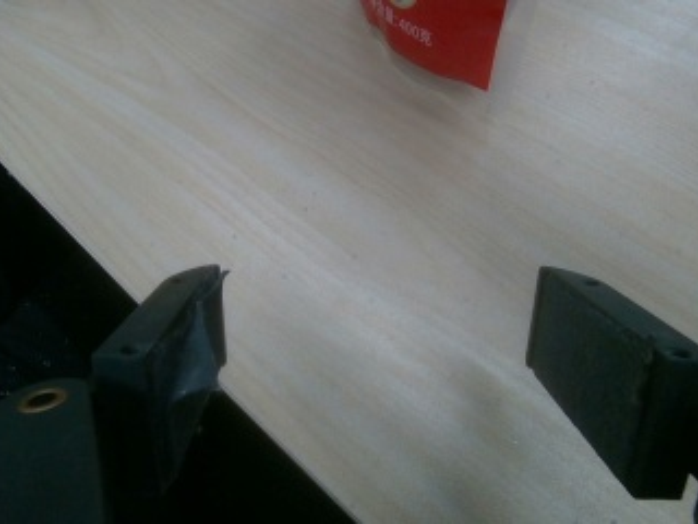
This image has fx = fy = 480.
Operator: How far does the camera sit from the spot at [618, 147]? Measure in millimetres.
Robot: 163 mm
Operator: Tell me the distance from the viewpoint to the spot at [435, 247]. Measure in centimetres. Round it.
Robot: 15 cm
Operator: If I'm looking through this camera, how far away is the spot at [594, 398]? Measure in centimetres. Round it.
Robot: 8 cm
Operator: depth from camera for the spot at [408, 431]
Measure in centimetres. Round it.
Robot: 12 cm
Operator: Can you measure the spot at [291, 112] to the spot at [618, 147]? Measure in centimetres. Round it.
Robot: 11 cm
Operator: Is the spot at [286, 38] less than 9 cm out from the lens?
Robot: no
